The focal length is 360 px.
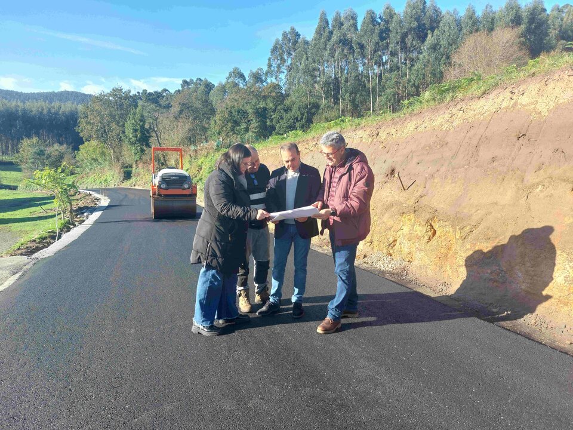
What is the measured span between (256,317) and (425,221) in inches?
149

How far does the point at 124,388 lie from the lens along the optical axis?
2893 mm

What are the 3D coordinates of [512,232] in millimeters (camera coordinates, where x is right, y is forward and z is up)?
(3120, 5016, -243)

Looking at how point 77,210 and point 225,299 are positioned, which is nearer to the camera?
point 225,299

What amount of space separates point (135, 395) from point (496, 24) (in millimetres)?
64945

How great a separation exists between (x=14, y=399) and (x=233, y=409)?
168 centimetres

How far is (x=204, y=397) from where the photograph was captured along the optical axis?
278 centimetres

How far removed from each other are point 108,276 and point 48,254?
287cm

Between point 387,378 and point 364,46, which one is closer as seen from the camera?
point 387,378

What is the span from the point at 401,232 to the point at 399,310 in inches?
111

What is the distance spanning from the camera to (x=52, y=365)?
323 centimetres

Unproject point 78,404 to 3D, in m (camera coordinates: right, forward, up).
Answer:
(-1.54, 2.69, -1.40)

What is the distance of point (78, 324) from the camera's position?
4117mm

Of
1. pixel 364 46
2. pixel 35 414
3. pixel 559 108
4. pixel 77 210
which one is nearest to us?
pixel 35 414

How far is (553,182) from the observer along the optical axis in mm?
5023

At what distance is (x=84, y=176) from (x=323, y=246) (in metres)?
68.9

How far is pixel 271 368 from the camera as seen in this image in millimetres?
3195

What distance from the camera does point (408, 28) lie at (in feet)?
217

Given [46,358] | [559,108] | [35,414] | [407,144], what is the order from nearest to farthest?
1. [35,414]
2. [46,358]
3. [559,108]
4. [407,144]

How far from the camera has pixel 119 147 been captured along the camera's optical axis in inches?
2400

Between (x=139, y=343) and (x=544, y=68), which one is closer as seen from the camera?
(x=139, y=343)

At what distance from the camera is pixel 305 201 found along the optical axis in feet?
14.0

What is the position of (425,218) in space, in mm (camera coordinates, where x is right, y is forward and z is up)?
(2523, 6574, -59)
